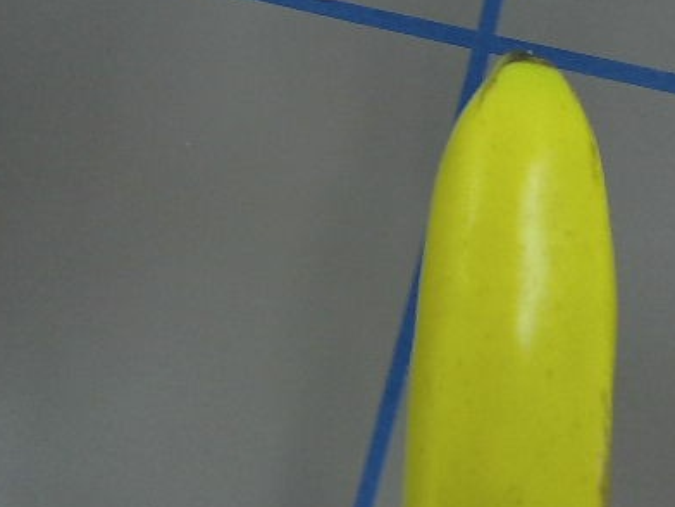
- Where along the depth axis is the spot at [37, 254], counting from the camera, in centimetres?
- 50.5 cm
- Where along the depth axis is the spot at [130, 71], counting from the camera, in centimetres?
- 48.4 cm
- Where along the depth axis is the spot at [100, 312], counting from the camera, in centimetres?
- 49.0 cm
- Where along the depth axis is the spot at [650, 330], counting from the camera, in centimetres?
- 38.3 cm
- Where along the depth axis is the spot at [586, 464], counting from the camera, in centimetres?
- 13.2 cm
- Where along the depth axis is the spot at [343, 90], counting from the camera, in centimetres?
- 43.8 cm
